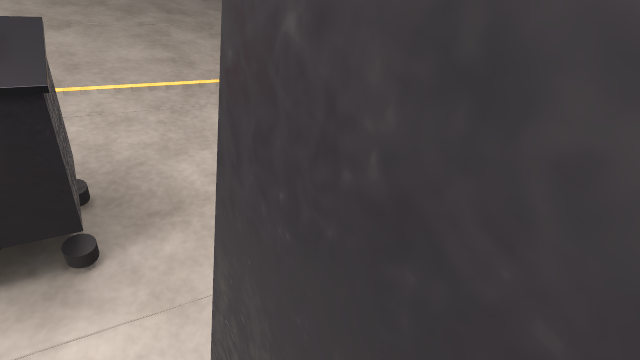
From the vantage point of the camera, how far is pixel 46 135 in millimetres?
1407

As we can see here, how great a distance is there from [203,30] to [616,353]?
4.980 m

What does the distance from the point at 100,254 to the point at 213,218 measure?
621 millimetres

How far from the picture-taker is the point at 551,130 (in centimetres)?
10.8

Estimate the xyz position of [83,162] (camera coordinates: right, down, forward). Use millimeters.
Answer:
(-1538, -114, 2485)

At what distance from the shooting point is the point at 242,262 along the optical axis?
0.413 metres

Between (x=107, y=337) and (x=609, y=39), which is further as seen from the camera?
(x=107, y=337)

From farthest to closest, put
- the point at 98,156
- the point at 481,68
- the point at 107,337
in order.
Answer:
the point at 98,156, the point at 107,337, the point at 481,68

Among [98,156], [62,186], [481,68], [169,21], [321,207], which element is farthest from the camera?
[169,21]

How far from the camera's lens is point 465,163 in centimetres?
13.6

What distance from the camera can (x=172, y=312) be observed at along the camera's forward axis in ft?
6.041

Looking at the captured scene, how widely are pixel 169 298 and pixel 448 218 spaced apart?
6.564 ft

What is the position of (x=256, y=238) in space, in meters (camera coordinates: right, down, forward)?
(-0.059, 0.055, 0.356)

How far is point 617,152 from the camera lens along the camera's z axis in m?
0.095

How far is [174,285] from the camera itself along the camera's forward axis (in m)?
1.951

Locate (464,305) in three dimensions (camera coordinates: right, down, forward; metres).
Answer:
(0.056, 0.049, 0.149)

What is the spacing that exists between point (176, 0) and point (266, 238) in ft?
18.599

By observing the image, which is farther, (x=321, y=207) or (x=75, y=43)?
(x=75, y=43)

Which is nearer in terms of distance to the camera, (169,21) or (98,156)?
(98,156)

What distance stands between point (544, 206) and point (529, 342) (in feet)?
0.157

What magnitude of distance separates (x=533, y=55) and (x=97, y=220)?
2454mm

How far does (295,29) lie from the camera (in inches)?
8.77

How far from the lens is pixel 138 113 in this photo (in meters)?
3.009
